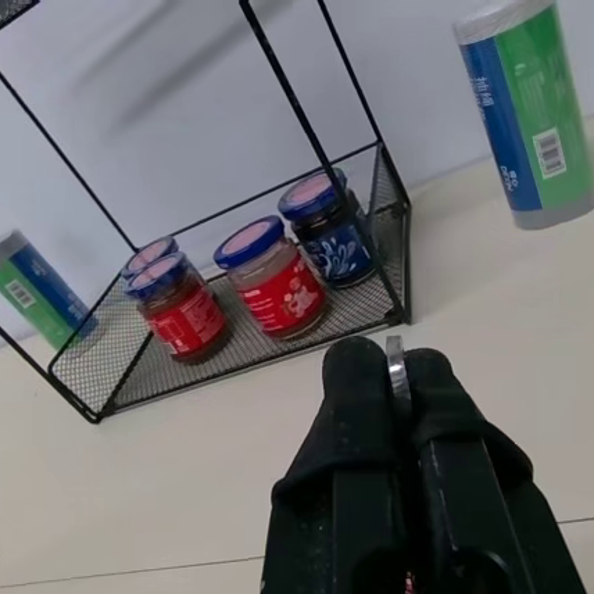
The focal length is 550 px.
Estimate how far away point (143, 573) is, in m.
0.312
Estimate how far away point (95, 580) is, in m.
0.327
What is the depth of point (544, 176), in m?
0.362
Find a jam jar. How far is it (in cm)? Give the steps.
Pixel: (271, 276)
Edges: (240, 229), (307, 328)
Size in the image = sqrt((307 - 240)**2 + (328 - 229)**2) = 120 px
Real size ~ 9.1 cm
Depth = focal length * real size / size in the image = 550 * 9.1 / 120 = 41.7 cm
